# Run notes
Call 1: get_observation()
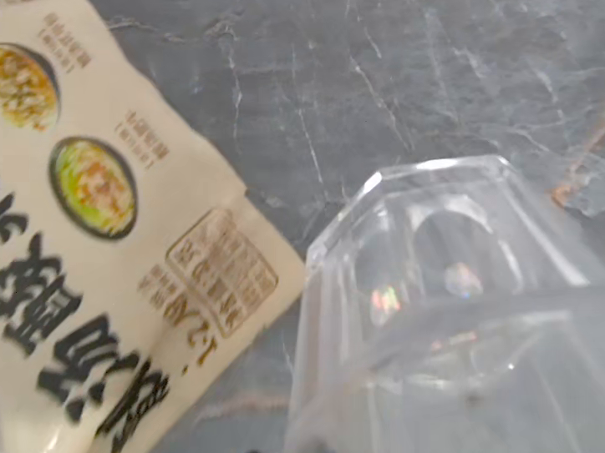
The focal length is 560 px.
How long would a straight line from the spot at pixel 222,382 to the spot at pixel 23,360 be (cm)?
roughly 5.7 centimeters

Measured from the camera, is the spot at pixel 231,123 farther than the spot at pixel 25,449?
yes

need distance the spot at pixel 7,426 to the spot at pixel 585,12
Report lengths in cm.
roughly 22.6 centimeters

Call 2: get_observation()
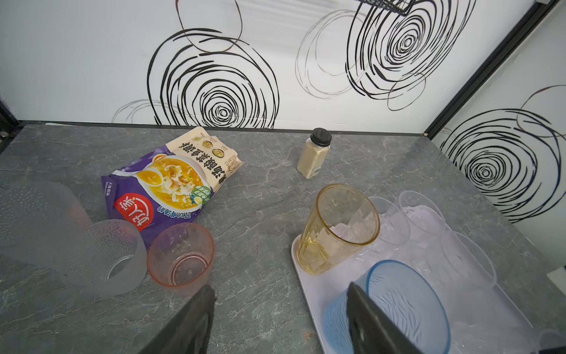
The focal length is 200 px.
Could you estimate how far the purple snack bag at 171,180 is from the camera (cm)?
roughly 36.4 centimeters

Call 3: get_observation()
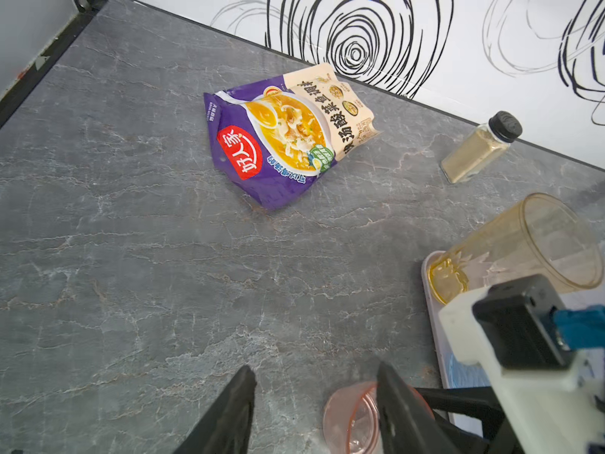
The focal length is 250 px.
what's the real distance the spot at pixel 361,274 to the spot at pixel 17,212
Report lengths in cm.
roughly 34.1 centimeters

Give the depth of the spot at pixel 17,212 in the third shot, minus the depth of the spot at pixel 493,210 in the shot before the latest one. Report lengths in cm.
-29.5 centimeters

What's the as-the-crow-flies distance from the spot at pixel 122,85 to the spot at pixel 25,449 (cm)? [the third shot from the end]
roughly 9.0 centimeters

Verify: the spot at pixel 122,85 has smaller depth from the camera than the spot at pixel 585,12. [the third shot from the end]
yes

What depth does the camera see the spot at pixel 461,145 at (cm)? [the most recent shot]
roughly 37.8 centimeters

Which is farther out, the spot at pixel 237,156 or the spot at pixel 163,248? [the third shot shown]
the spot at pixel 237,156

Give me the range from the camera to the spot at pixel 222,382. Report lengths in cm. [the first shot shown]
roughly 17.5 centimeters

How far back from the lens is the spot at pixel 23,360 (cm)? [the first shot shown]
roughly 14.4 centimeters

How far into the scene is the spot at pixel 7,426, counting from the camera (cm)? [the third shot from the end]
roughly 14.5 centimeters

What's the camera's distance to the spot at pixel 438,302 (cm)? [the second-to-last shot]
roughly 19.8 centimeters

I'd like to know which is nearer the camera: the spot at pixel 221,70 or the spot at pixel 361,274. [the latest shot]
the spot at pixel 361,274

